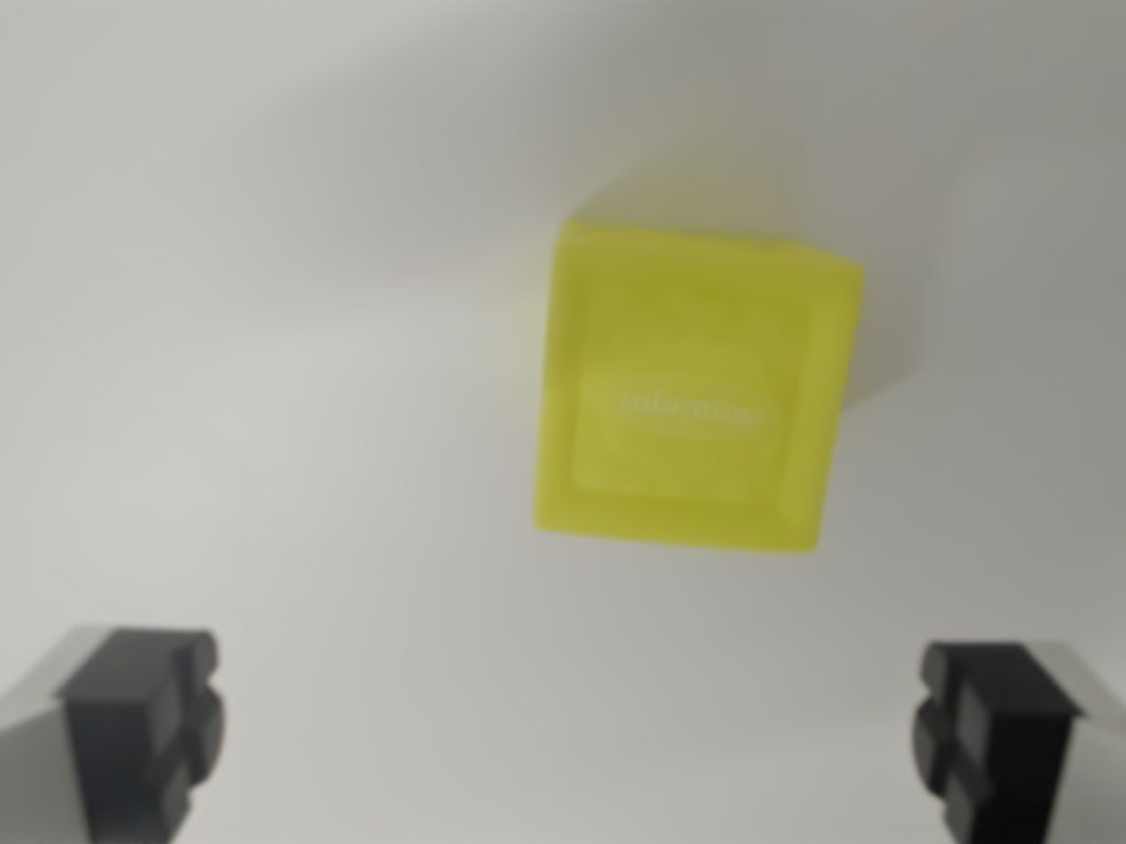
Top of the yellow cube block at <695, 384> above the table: 0.056 m
